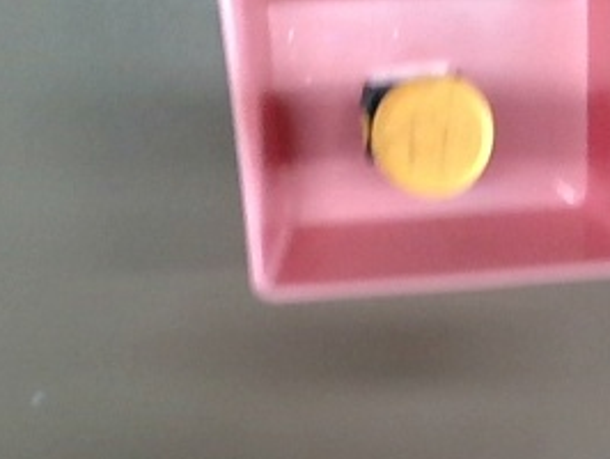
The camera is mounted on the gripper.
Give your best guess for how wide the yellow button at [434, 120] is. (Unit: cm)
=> roughly 3.8 centimeters
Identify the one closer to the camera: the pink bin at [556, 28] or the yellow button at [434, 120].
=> the yellow button
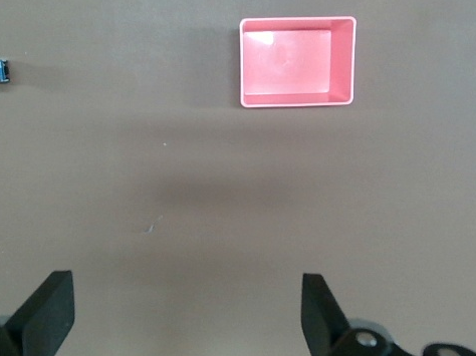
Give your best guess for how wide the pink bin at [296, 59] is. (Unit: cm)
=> roughly 15.0 centimeters
